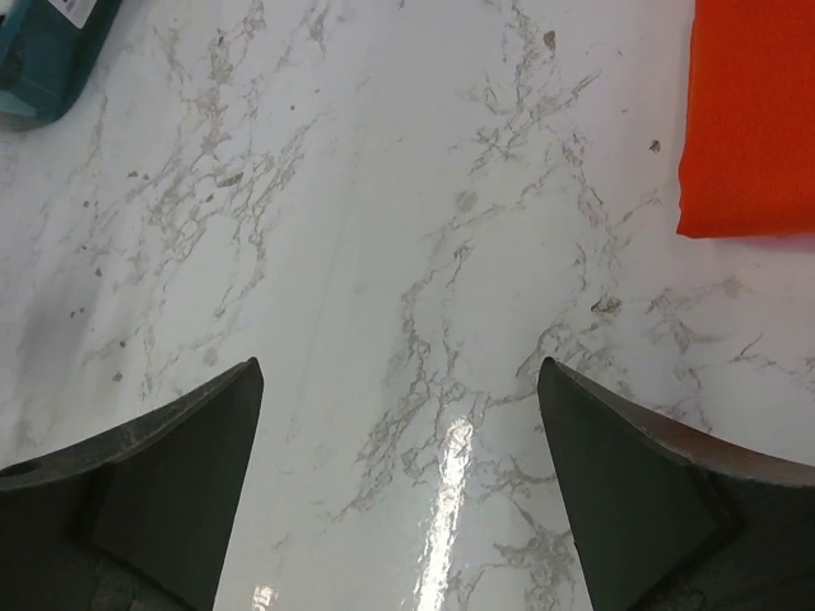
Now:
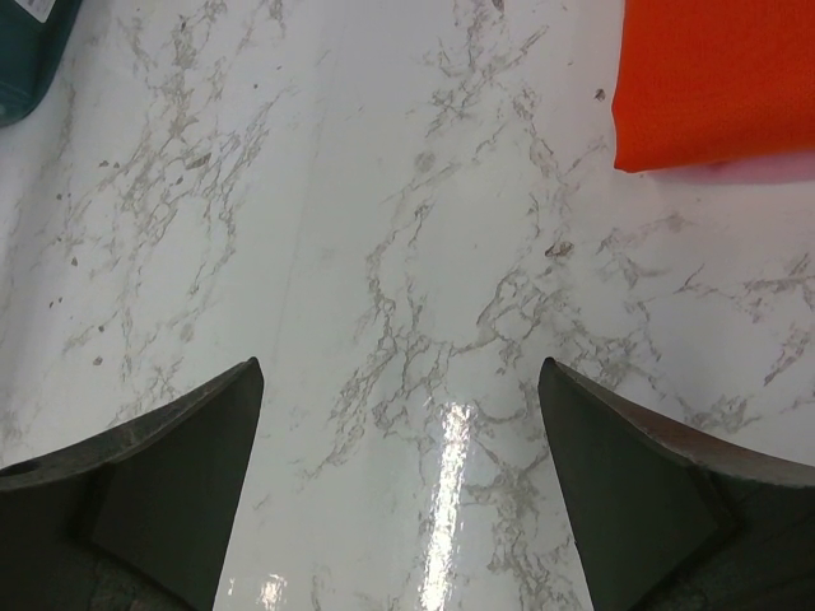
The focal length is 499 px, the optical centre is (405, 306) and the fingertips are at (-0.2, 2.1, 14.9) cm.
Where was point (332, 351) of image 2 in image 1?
[361, 390]
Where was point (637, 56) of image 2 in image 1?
[707, 118]
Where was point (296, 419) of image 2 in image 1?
[320, 458]
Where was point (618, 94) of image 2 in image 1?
[683, 152]
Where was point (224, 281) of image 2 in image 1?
[252, 307]
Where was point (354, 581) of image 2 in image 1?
out of view
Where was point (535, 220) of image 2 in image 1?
[581, 272]
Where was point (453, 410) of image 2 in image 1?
[488, 464]
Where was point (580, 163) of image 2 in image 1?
[631, 216]
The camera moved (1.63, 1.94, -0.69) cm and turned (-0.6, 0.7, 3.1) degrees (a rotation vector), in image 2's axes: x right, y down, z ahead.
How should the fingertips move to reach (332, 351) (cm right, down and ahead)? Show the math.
Match in image 1: (361, 390)
Lens distortion: small
Without the rotation = (361, 390) rotated by (0.6, -0.7, -3.1) degrees = (359, 387)
Disparity in y = 387 - 351 = 36 px
Pixels from centre = 387 - 306 = 81 px
Depth = (focal length × move down - pixels from centre × move ahead) / disparity = (499 × 1.94 - 81 × (-0.69)) / 36 = (968.06 - (-55.89)) / 36 = 1023.95 / 36 = 28.4 cm
Right of the camera = (x - centre x) × depth / focal length = (332 - 405) × 28.4 / 499 = -4.2 cm
Down from the camera = (y - centre y) × depth / focal length = (351 - 306) × 28.4 / 499 = 2.6 cm
From the fingertips = (right, down, depth) - fingertips = (-4.2, 2.6, 28.4) - (-0.2, 2.1, 14.9) = (-4.0, 0.5, 13.5) cm
Between the fingers? no
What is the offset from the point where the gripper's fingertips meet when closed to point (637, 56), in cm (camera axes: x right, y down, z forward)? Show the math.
Match in image 1: (707, 118)
Lens distortion: small
Without the rotation = (707, 118) rotated by (0.6, -0.7, -3.1) degrees = (689, 98)
Disparity in x = 689 - 637 = 52 px
Pixels from centre = 689 - 405 = 284 px
Depth = (focal length × move right - pixels from centre × move ahead) / disparity = (499 × 1.63 - 284 × (-0.69)) / 52 = (813.37 - (-195.96)) / 52 = 1009.33 / 52 = 19.4 cm
Right of the camera ≈ 9.1 cm
Down from the camera ≈ -9.9 cm
From the fingertips = (right, down, depth) - fingertips = (9.1, -9.9, 19.4) - (-0.2, 2.1, 14.9) = (9.3, -12.0, 4.5) cm
Between the fingers? no
